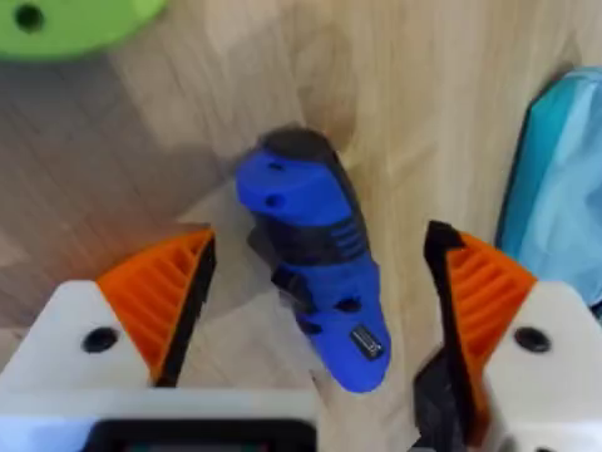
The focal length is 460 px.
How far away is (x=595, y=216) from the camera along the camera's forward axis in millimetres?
366

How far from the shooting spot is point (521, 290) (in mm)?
162

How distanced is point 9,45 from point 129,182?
0.211 ft

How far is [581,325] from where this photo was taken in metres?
0.145

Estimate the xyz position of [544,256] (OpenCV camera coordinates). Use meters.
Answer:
(0.217, 0.027, 0.405)

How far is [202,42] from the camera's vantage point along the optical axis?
0.507 ft

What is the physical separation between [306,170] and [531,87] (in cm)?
23.8

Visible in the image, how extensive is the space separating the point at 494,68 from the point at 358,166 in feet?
0.390

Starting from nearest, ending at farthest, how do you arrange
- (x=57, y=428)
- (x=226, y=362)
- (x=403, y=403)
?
(x=57, y=428), (x=226, y=362), (x=403, y=403)

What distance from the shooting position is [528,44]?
0.963 ft

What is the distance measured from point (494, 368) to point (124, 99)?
0.140 m

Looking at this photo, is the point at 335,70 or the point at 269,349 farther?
the point at 269,349

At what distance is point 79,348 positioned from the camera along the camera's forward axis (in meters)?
0.140

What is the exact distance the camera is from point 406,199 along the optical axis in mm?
292

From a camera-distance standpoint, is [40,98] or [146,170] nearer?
[40,98]

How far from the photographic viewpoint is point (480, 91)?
28.4cm

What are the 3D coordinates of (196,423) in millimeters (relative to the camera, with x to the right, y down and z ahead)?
(-25, 47, 111)

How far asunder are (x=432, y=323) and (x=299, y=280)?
0.880 feet

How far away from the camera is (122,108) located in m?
0.149

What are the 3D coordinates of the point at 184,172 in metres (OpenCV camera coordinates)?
(-0.044, -0.021, 0.176)

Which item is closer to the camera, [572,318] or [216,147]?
[572,318]

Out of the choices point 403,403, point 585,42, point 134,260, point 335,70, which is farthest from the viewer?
point 403,403

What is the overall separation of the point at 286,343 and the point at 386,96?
6.24 inches
